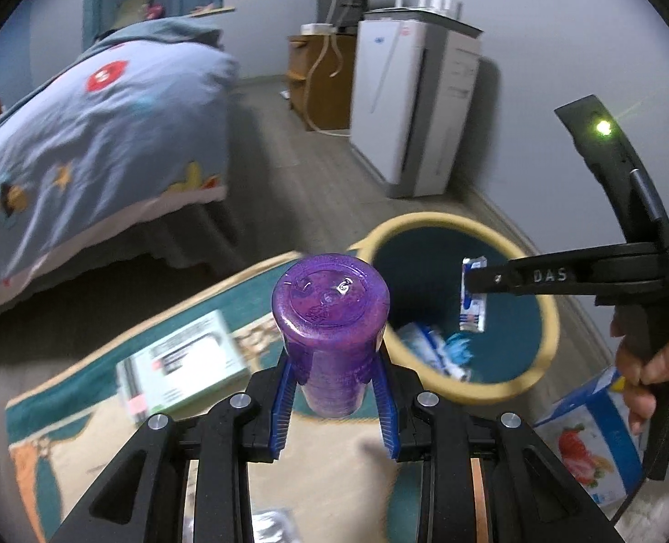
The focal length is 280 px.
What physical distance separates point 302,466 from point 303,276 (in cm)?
18.6

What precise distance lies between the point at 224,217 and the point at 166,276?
0.821 ft

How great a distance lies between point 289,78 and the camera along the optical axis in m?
1.259

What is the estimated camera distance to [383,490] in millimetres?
174

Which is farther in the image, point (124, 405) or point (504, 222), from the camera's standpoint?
point (504, 222)

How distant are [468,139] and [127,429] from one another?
1073 millimetres

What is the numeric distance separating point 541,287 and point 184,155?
37.1 cm

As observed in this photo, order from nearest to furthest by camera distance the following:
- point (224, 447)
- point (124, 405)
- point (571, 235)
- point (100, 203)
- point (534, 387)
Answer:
point (224, 447), point (124, 405), point (100, 203), point (534, 387), point (571, 235)

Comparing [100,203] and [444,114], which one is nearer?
[100,203]

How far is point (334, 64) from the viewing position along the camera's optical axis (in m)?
0.989

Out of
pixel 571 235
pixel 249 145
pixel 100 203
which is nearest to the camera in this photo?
pixel 100 203

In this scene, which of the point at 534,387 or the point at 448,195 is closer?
the point at 534,387

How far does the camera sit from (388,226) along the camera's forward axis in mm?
341

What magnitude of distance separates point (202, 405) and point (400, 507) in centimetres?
19.5

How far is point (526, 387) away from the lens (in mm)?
201

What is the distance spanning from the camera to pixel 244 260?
651 millimetres

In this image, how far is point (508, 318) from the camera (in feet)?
1.148

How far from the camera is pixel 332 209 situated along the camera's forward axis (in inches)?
31.80

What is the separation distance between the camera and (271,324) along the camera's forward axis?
0.276 metres

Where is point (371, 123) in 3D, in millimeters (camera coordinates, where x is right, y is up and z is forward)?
(124, 498, 847)

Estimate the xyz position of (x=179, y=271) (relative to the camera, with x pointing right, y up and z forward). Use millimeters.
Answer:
(-377, 3, 611)

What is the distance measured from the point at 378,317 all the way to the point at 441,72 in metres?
0.785

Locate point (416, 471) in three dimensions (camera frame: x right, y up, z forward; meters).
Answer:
(0.069, -0.167, 0.184)
